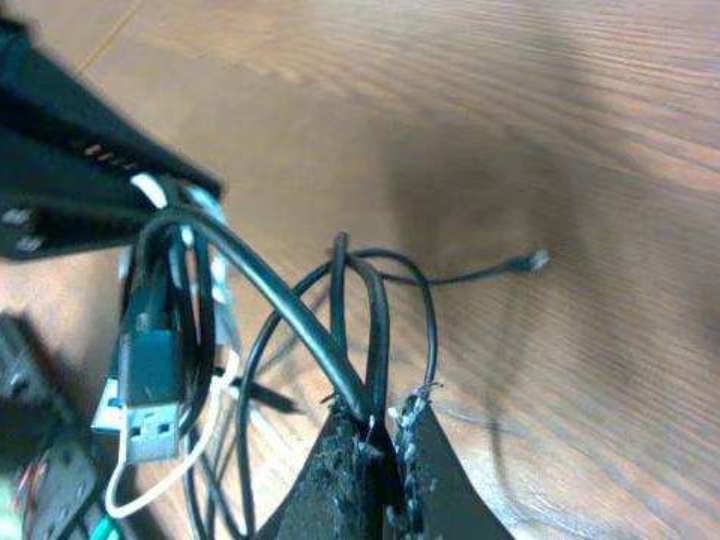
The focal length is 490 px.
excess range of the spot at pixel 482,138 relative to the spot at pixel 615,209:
2.8 inches
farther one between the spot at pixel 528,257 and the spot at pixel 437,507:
the spot at pixel 528,257
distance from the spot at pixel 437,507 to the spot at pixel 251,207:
17.0 inches
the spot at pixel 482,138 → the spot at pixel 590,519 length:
10.5 inches
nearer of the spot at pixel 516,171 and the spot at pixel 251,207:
the spot at pixel 516,171
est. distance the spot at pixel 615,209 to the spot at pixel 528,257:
2.4 inches
